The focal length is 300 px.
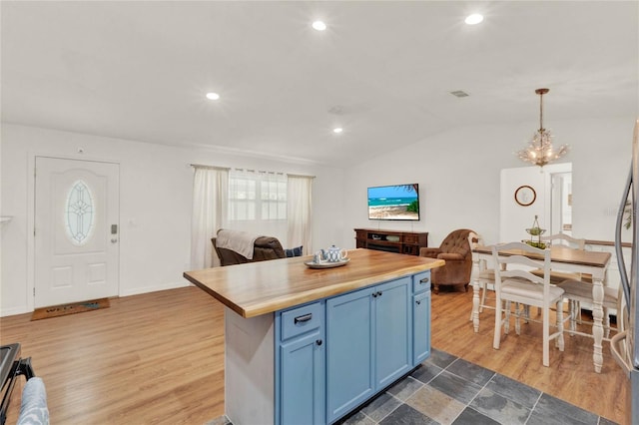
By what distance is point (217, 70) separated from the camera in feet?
9.03

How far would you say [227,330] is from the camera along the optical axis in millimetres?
1836

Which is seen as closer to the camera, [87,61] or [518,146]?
[87,61]

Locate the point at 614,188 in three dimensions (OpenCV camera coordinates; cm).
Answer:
(366, -30, 376)

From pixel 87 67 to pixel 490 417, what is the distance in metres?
3.96

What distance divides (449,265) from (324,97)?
3.02 meters

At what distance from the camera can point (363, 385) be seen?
187 cm

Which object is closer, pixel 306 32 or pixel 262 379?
pixel 262 379

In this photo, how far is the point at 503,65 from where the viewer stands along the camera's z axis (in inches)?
105

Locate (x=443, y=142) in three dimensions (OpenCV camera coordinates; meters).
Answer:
(2.22, -1.25, 5.40)

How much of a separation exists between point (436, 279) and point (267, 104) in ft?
11.3

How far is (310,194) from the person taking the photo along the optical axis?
650cm

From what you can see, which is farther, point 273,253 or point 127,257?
point 127,257

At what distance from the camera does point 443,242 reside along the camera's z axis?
509cm

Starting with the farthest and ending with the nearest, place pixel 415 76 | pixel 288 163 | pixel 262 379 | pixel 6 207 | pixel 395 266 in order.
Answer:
pixel 288 163, pixel 6 207, pixel 415 76, pixel 395 266, pixel 262 379

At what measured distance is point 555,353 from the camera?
2668mm

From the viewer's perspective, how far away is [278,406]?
1.46m

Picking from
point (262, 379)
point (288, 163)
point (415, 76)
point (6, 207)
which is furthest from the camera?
point (288, 163)

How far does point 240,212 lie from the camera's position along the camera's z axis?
5566mm

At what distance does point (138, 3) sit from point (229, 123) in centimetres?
222

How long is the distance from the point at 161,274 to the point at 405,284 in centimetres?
405

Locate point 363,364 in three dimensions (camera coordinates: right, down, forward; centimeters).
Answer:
(27, 94, 186)

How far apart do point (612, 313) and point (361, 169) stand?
471cm
